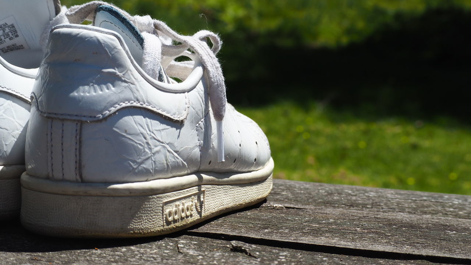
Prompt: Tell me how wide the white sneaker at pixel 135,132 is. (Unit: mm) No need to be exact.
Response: 115

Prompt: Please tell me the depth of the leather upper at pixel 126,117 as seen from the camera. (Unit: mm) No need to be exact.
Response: 363

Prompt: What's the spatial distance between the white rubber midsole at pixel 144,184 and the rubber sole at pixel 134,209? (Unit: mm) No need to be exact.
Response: 14

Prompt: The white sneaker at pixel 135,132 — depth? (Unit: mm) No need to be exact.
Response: 366

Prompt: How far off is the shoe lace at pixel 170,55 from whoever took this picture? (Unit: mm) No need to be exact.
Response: 426

